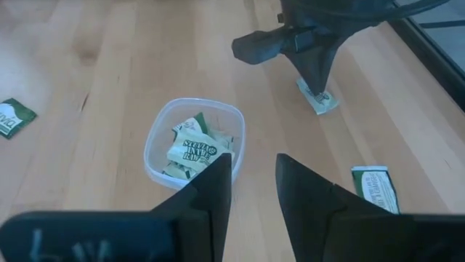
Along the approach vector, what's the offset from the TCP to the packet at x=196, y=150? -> about 10.2 centimetres
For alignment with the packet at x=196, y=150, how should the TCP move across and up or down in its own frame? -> left: 4.4 centimetres, down: 3.8 centimetres
